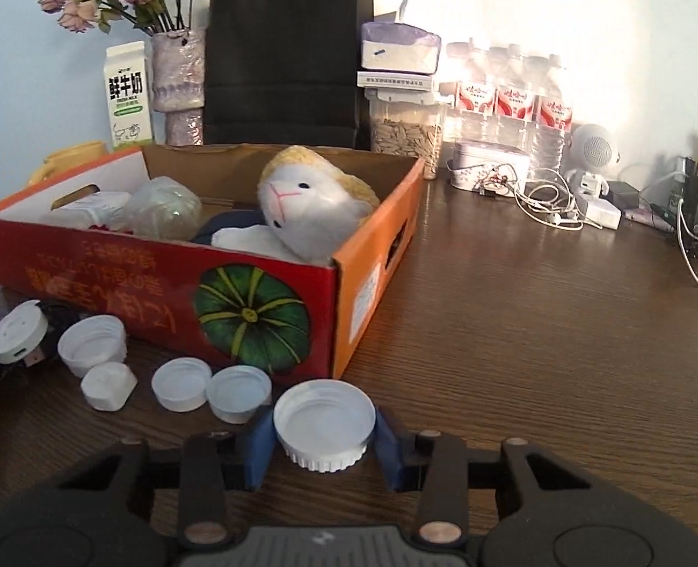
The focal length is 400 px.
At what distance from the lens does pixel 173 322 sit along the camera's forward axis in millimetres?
186

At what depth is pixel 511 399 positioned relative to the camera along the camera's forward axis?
0.19 m

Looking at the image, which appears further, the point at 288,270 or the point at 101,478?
the point at 288,270

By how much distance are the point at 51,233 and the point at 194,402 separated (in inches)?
5.34

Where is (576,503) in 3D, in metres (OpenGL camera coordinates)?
(0.042, -0.038, -0.055)

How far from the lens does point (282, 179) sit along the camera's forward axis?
23.7cm

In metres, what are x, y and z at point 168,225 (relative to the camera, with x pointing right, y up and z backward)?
(-0.135, 0.046, -0.278)

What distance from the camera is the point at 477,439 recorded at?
6.45 inches

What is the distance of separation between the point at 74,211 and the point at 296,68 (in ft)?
1.24

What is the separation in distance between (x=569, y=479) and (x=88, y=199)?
0.40 meters

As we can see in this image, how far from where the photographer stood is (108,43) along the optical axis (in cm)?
65.8

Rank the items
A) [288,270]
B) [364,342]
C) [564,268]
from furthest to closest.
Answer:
1. [564,268]
2. [364,342]
3. [288,270]

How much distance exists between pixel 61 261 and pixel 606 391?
33.2 cm

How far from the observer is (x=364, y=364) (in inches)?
8.10

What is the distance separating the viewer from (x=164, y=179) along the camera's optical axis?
0.29 m

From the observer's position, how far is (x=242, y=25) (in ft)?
1.67

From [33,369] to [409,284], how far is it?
0.26 meters

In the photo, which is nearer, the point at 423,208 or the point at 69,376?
the point at 69,376

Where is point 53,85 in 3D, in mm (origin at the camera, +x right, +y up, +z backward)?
(-754, 548, -735)

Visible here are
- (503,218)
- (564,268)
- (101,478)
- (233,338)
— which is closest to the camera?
(101,478)

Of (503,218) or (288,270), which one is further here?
(503,218)

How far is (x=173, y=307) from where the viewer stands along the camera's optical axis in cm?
18.0

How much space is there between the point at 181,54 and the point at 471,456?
2.239 ft
